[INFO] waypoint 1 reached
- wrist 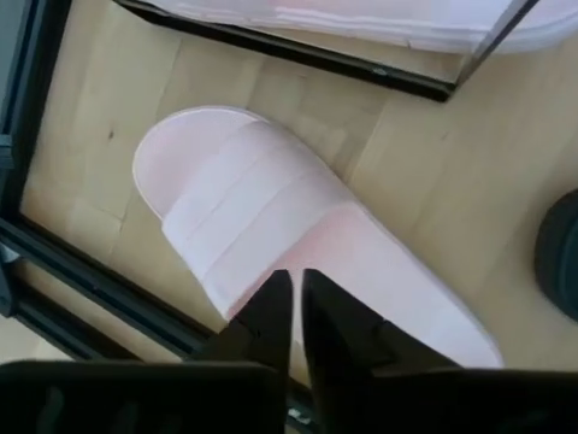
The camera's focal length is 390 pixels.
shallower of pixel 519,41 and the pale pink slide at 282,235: Pixel 519,41.
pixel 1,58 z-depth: 47.6 inches.
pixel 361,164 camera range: 9.5 inches.
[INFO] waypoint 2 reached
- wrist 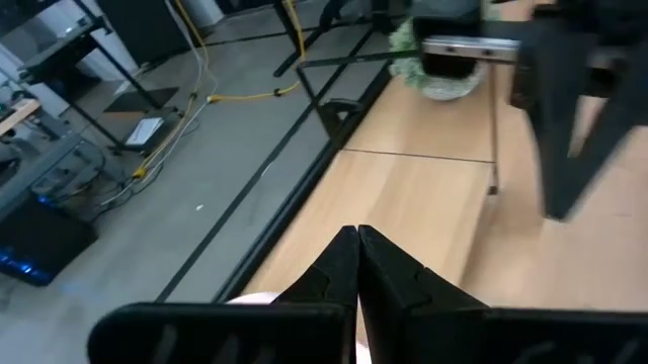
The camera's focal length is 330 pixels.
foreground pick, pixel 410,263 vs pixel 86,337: Pixel 410,263.
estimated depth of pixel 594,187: 12.8 inches.
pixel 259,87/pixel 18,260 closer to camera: Pixel 18,260.
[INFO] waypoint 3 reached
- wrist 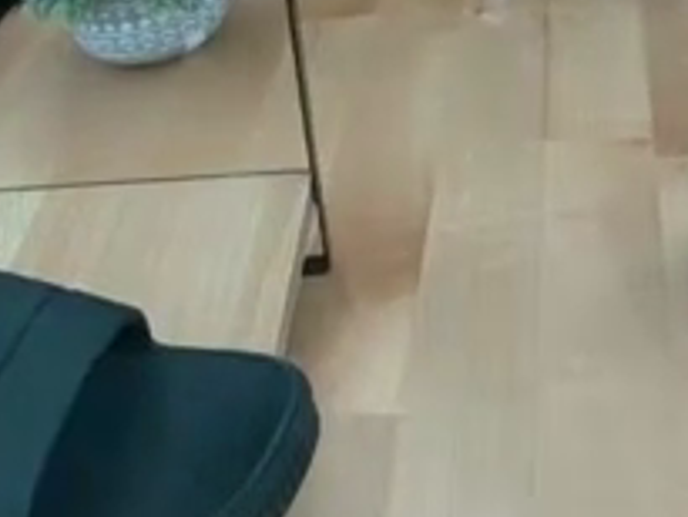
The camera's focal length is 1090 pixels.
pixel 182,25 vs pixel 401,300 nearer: Pixel 401,300.
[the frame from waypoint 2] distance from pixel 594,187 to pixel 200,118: 121.0 inches.
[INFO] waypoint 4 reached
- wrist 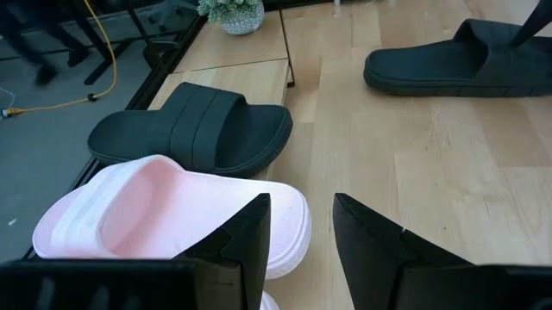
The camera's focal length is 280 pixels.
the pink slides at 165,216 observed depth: 9.4 inches.
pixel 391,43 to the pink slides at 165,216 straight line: 16.6 inches.
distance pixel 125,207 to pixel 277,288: 5.7 inches.
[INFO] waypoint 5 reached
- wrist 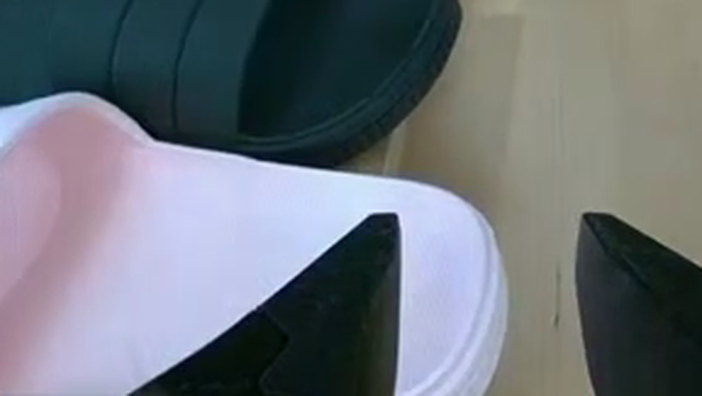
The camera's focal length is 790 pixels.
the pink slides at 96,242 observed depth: 10.0 inches.
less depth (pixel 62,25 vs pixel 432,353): Pixel 432,353.
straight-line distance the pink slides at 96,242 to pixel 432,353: 4.6 inches.
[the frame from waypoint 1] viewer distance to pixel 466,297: 9.2 inches.
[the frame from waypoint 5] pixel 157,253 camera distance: 9.7 inches.
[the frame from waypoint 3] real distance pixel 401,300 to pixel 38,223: 5.8 inches.
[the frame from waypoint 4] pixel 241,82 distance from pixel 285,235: 10.0 inches.
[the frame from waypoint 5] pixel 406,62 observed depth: 10.2 inches.
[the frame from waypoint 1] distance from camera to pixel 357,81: 9.3 inches.
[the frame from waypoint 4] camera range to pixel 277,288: 9.8 inches.
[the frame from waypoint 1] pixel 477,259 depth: 9.1 inches.
